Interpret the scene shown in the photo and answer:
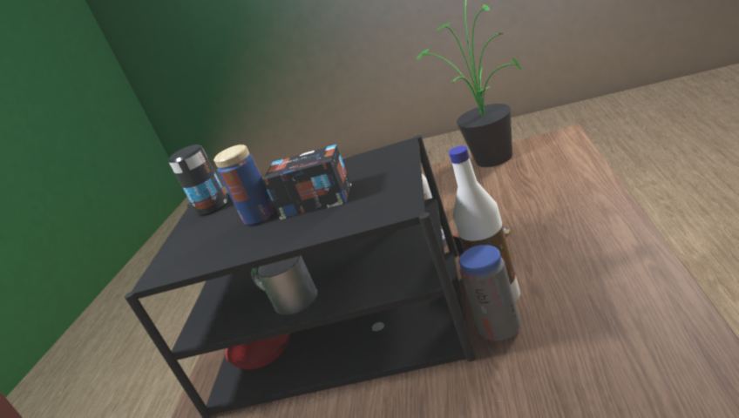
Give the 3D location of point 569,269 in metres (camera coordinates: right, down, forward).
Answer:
(0.365, 0.111, 1.062)

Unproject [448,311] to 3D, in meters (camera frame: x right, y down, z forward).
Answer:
(0.143, 0.185, 1.053)

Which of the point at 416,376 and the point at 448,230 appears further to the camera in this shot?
the point at 448,230

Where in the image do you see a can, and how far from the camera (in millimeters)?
[199,179], 1068 millimeters

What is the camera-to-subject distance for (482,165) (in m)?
1.533

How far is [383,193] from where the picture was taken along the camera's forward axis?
93.4 centimetres

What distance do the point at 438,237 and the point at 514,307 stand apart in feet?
0.580

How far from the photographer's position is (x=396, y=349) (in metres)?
1.009

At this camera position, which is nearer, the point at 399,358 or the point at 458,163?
the point at 458,163

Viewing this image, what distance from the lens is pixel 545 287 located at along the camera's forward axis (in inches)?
40.96

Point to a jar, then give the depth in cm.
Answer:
[489, 293], 91.0 cm

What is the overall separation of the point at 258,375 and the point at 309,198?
1.191 feet

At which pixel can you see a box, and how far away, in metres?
(308,182), 0.935 metres

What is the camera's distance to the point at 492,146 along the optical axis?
148.1 centimetres

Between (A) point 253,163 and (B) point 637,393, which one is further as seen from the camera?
(A) point 253,163

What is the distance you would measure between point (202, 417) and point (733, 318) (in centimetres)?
177.7

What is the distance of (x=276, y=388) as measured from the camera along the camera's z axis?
1.022 metres

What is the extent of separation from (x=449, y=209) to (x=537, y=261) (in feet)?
1.082

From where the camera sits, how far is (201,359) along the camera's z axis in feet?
3.922

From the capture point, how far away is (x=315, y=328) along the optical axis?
113.8 centimetres
